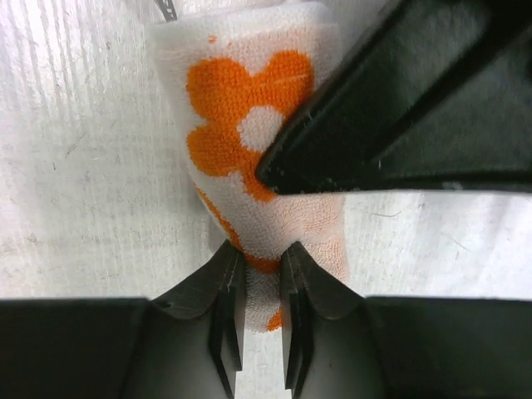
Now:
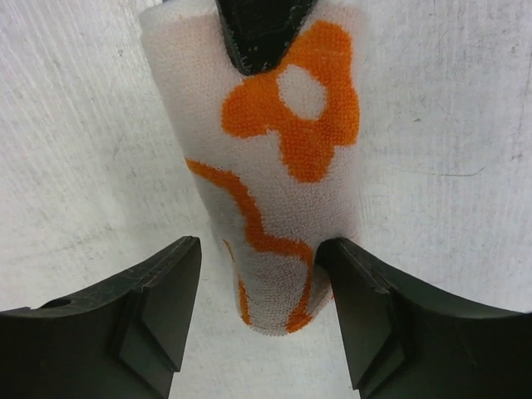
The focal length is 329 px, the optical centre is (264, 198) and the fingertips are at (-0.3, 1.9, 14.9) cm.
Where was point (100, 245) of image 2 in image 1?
[13, 261]
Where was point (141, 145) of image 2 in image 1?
[105, 147]
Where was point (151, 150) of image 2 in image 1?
[116, 155]
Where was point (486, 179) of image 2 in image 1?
[401, 220]
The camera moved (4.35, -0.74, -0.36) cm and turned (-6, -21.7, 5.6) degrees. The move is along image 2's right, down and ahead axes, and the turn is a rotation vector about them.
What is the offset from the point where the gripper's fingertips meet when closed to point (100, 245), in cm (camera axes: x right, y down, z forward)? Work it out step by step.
In image 1: (13, 261)
Lens distortion: small
Corrected for the turn = (13, 261) rotated by (6, 21.7, -5.6) degrees = (178, 232)
Disparity in x = 178 − 100 = 78 px
Pixels from centre = 178 − 264 = -86 px
Depth = (focal length × move right − pixels from centre × move ahead) / disparity = (329 × 4.35 − (-86) × (-0.36)) / 78 = (1431.15 − 30.96) / 78 = 1400.19 / 78 = 18.0 cm
Right of the camera = (x − centre x) × depth / focal length = (100 − 264) × 18.0 / 329 = -9.0 cm
Down from the camera = (y − centre y) × depth / focal length = (245 − 198) × 18.0 / 329 = 2.6 cm
From the fingertips = (right, down, depth) − fingertips = (-9.0, 2.6, 18.0) − (-0.3, 1.9, 14.9) = (-8.7, 0.7, 3.1) cm
Is that point where the fingertips would close? no
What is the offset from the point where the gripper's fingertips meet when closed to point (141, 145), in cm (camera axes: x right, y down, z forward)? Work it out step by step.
In image 1: (105, 147)
Lens distortion: small
Corrected for the turn = (105, 147) rotated by (6, 21.7, -5.6) degrees = (234, 127)
Disparity in x = 234 − 141 = 93 px
Pixels from centre = 234 − 264 = -30 px
Depth = (focal length × move right − pixels from centre × move ahead) / disparity = (329 × 4.35 − (-30) × (-0.36)) / 93 = (1431.15 − 10.8) / 93 = 1420.35 / 93 = 15.3 cm
Right of the camera = (x − centre x) × depth / focal length = (141 − 264) × 15.3 / 329 = -5.7 cm
Down from the camera = (y − centre y) × depth / focal length = (145 − 198) × 15.3 / 329 = -2.5 cm
From the fingertips = (right, down, depth) − fingertips = (-5.7, -2.5, 15.3) − (-0.3, 1.9, 14.9) = (-5.4, -4.4, 0.4) cm
Is that point where the fingertips would close? no
